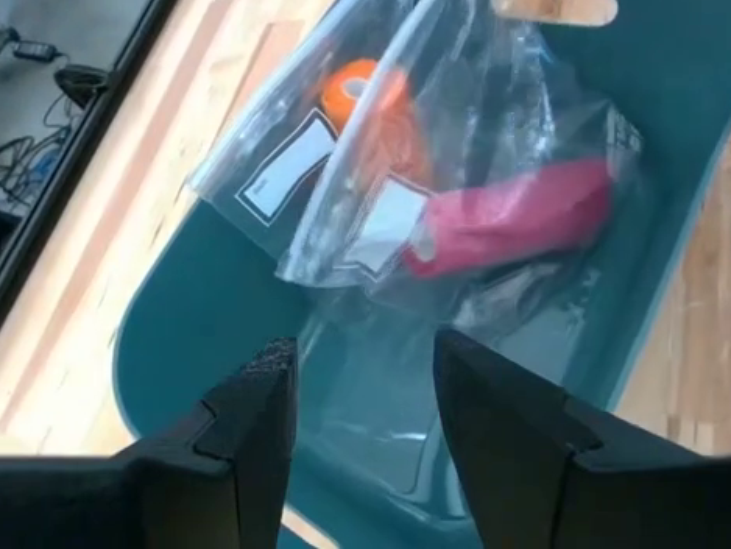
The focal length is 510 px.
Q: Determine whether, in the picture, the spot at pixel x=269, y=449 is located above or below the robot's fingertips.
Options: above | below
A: below
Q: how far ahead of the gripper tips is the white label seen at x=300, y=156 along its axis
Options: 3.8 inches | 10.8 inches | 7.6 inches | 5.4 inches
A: 5.4 inches
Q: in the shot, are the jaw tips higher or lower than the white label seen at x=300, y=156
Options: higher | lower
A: lower
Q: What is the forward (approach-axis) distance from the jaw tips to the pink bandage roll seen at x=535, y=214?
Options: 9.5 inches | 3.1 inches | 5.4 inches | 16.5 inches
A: 5.4 inches
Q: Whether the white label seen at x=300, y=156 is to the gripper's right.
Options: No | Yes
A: No
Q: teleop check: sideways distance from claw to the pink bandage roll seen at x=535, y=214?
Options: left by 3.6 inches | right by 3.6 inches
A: right by 3.6 inches
